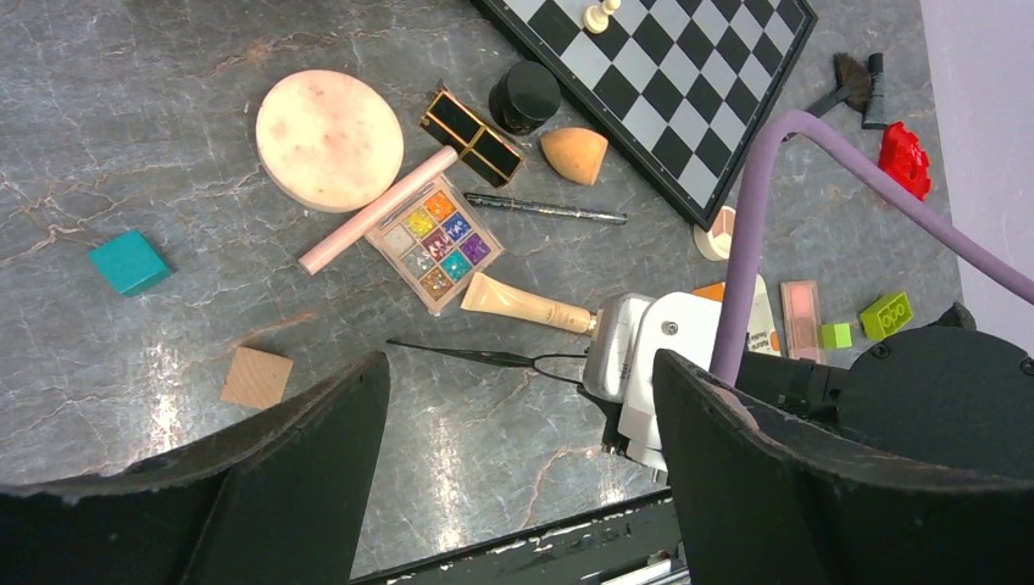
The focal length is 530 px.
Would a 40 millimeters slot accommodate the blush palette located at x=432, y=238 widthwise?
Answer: no
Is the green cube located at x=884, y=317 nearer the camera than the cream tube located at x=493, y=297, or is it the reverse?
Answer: the cream tube
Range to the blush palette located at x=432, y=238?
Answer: roughly 361 millimeters
